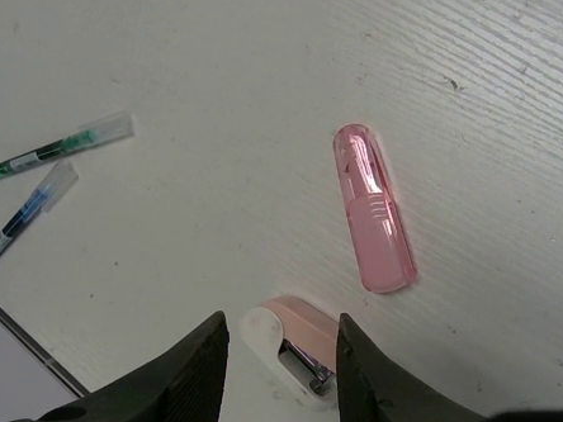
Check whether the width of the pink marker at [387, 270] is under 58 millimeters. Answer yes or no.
Yes.
